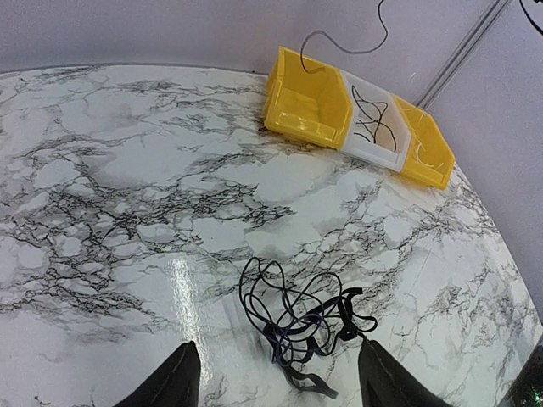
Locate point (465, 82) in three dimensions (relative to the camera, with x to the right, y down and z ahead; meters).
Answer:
(0.538, -0.362, 0.642)

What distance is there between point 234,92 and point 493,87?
67.4 centimetres

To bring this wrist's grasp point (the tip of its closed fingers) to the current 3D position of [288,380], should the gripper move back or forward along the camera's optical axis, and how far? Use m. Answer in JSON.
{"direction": "forward", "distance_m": 0.141}

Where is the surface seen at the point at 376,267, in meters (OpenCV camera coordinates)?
(0.127, 0.075, 0.348)

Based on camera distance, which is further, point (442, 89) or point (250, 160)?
point (442, 89)

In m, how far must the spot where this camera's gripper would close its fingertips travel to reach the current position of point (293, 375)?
0.17

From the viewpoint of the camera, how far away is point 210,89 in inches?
17.20

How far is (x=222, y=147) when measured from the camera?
0.37 metres

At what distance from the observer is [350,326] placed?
0.27 meters

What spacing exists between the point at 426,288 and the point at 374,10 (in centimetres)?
54.3

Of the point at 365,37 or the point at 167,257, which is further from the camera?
the point at 365,37

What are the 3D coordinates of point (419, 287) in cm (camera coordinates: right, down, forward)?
(19.9, 10.9, 35.7)

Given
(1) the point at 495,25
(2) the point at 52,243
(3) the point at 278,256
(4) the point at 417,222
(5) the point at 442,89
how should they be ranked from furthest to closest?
(5) the point at 442,89, (1) the point at 495,25, (4) the point at 417,222, (3) the point at 278,256, (2) the point at 52,243

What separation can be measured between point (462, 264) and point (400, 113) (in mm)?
294

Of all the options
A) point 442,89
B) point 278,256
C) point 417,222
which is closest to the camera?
point 278,256

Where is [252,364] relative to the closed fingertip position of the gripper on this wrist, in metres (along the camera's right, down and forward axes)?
(-0.023, 0.086, 0.139)

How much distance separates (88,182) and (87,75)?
231 millimetres

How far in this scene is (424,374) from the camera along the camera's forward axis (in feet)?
0.92

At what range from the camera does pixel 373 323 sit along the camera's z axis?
0.30m

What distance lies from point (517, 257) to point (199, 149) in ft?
2.51

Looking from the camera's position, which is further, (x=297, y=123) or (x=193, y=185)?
(x=297, y=123)

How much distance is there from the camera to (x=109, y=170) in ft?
0.94

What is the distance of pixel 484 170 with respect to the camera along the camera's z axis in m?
0.63

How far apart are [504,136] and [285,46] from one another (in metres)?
0.59

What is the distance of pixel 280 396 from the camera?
0.22 metres

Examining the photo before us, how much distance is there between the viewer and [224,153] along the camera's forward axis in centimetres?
36.4

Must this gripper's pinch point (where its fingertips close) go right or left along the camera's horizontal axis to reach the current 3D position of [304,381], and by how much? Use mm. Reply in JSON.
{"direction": "right", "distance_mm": 25}
